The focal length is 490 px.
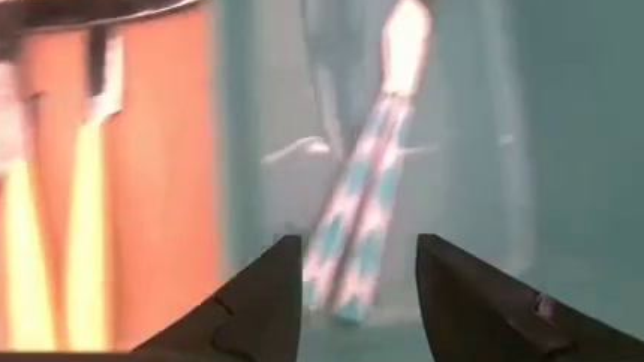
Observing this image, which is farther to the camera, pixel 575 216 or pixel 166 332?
pixel 575 216

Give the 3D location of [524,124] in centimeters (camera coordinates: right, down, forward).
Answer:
(11.2, -3.1, 26.7)

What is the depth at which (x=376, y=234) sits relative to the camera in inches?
9.71

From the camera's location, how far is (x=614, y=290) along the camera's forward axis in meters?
0.216

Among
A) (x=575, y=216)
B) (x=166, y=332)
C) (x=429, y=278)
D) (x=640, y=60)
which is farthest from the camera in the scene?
(x=575, y=216)

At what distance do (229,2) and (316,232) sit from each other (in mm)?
127

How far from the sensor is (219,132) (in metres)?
0.242

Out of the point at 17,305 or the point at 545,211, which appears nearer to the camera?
the point at 17,305

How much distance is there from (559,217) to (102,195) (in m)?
0.232

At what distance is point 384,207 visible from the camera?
249 millimetres

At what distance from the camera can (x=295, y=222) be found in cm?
24.3

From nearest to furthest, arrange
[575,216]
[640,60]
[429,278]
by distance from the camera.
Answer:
[429,278] → [640,60] → [575,216]

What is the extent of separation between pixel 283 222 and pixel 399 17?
0.127 meters

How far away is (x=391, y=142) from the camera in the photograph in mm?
253

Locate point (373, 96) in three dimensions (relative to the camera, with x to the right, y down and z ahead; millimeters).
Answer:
(27, -45, 254)

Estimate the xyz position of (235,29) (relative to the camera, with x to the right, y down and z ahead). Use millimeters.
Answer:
(-45, -79, 247)

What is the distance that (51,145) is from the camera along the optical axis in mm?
227

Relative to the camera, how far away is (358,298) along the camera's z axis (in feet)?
0.795

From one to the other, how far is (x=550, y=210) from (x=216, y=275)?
0.178 m

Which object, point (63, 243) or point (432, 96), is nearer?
point (63, 243)

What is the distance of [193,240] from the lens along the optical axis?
0.235 meters

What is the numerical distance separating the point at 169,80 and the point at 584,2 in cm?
20.8

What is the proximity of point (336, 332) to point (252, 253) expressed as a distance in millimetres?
57
